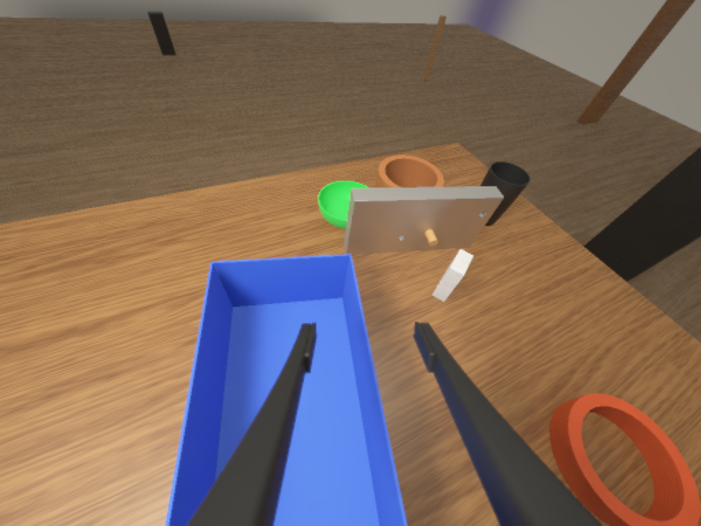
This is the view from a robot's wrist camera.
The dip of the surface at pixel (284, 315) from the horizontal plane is 0 degrees.
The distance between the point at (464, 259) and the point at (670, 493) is 24.3 centimetres.
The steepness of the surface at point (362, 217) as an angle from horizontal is 90 degrees.
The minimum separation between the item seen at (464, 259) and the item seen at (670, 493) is 14.1 centimetres.
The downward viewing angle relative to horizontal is 52 degrees.
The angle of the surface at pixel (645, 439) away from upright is 1 degree.
